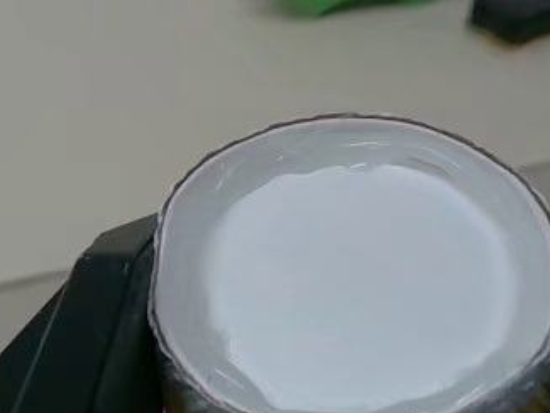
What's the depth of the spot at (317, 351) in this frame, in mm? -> about 73 millimetres
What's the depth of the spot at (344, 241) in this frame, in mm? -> about 85 millimetres
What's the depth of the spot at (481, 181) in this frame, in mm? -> about 89 millimetres
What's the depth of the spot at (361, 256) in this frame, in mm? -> about 83 millimetres
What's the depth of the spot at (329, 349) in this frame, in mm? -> about 74 millimetres
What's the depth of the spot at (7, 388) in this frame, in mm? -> about 64 millimetres
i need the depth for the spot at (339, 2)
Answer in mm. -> about 372 millimetres
